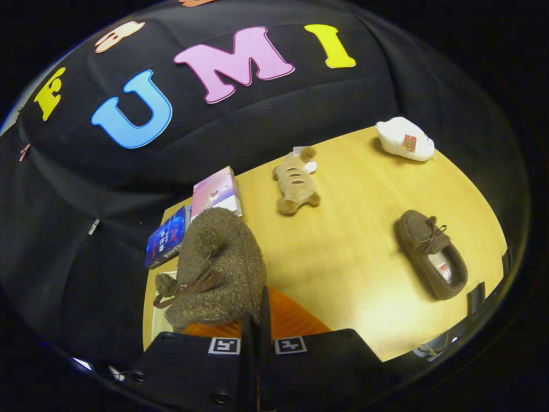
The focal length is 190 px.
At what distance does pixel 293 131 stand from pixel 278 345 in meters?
0.77

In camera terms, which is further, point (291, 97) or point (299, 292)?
point (291, 97)

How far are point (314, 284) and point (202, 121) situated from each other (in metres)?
0.69

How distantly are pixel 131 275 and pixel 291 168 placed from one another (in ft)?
3.33

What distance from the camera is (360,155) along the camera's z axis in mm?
579

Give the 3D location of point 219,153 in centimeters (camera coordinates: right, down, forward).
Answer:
(-22.1, -25.1, 71.6)

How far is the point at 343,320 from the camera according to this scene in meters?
0.27

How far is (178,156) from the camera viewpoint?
2.240 feet

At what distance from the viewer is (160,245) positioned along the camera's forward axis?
0.57 m

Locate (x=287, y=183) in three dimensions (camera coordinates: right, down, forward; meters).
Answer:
(0.038, -0.070, 0.515)

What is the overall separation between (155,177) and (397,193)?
36.49 inches

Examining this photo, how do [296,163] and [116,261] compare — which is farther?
[116,261]

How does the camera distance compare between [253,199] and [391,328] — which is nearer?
[391,328]

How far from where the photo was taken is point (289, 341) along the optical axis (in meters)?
0.06

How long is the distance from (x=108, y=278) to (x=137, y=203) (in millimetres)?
505

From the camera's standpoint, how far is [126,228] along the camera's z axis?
82.1 cm

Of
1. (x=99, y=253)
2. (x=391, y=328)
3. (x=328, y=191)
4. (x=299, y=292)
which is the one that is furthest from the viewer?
(x=99, y=253)

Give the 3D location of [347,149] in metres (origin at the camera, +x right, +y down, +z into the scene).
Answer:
(0.273, -0.242, 0.630)

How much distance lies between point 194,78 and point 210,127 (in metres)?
0.24

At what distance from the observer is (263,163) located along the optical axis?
798 millimetres

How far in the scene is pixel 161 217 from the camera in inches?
35.99

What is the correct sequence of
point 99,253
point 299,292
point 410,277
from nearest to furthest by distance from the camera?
point 410,277 < point 299,292 < point 99,253

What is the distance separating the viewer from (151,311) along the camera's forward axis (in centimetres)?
42.9
